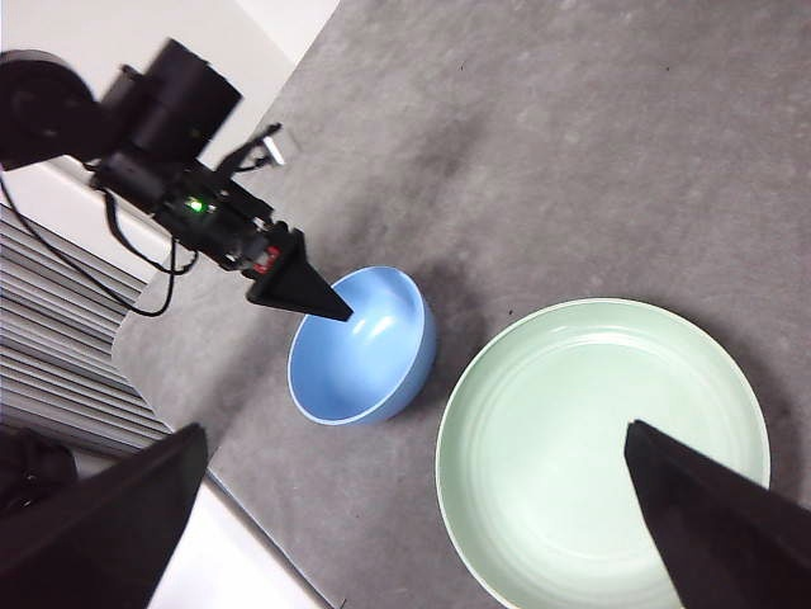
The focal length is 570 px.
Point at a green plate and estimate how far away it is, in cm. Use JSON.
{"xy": [541, 514], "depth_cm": 36.1}
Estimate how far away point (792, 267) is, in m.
0.350
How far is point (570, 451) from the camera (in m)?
0.369
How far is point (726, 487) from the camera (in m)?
0.090
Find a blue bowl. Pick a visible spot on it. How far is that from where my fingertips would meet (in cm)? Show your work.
Where the fingertips would meet: pixel (420, 440), depth ≈ 12.3 cm
Blue bowl: pixel (356, 371), depth ≈ 49.7 cm
Forward = object depth - fingertip depth = 49.7 - 12.3 = 37.4 cm
Right of the fingertips ≈ -5.2 cm
Down from the fingertips ≈ 3.0 cm
Straight-line distance = sqrt(forward^2 + right^2 + down^2) = sqrt(37.4^2 + (-5.2)^2 + 3.0^2) = 37.9 cm
